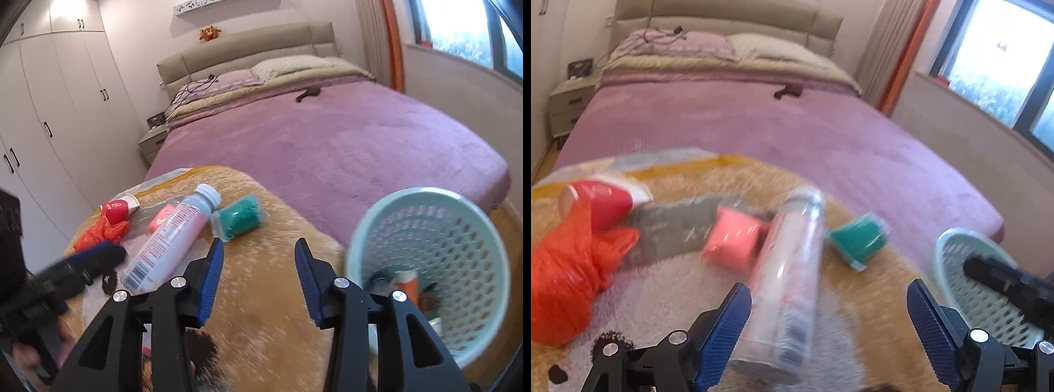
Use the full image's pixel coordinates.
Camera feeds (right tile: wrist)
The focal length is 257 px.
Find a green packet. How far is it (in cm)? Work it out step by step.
Location: (859, 238)
Opposite edges: (846, 223), (876, 253)
Apparent span = sqrt((876 - 846)**2 + (253 - 223)**2) = 42 px
Actual span ~ 4.1 cm
Distance = focal length * actual span / apparent span = 257 * 4.1 / 42 = 25.1 cm
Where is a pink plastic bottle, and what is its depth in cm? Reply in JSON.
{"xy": [786, 286], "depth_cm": 15.3}
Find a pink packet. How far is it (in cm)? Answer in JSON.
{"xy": [730, 238], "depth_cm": 18.9}
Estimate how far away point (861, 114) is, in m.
1.416
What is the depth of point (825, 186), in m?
0.707
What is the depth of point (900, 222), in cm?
70.7
